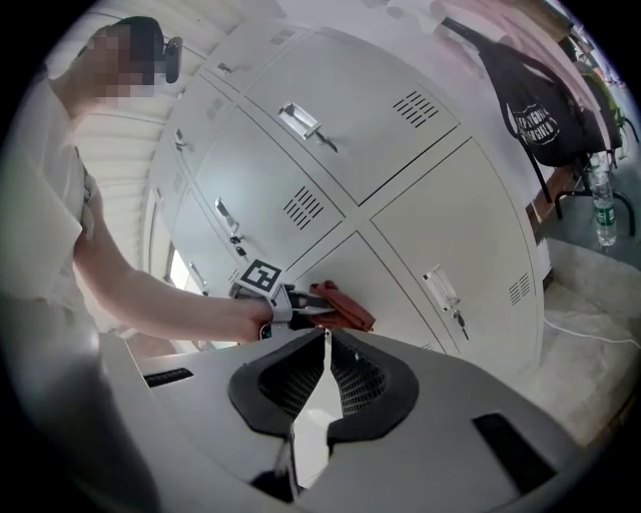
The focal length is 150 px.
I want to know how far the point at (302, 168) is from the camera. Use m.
Roughly 0.250 m from the viewpoint.
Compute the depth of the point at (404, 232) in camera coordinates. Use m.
Roughly 0.231 m from the viewpoint.
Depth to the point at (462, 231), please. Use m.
0.199 m, roughly.
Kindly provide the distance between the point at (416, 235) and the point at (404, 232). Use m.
That's roughly 0.021 m.
